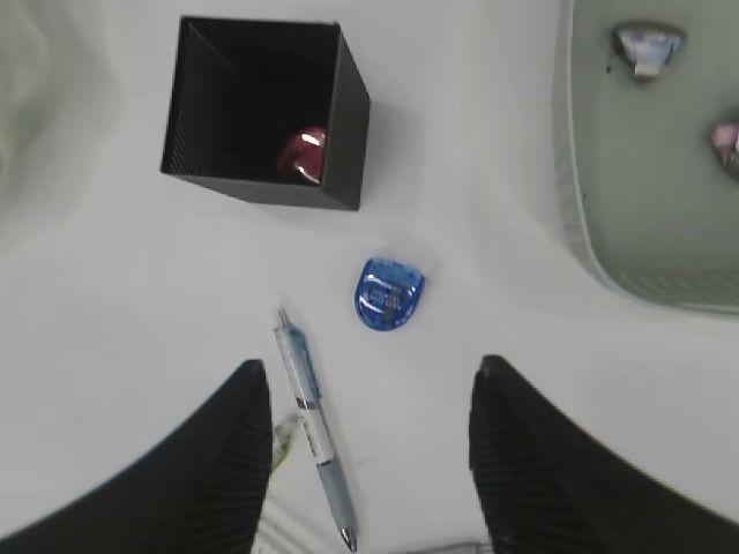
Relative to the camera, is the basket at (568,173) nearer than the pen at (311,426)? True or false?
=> True
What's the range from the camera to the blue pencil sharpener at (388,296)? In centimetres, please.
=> Roughly 32.4 cm from the viewpoint.
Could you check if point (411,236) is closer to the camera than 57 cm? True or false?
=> True
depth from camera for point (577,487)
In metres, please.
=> About 0.073 m from the camera.
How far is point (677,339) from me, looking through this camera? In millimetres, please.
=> Maybe 316 mm.
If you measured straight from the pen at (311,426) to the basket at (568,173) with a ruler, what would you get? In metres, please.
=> That's roughly 0.201 m.
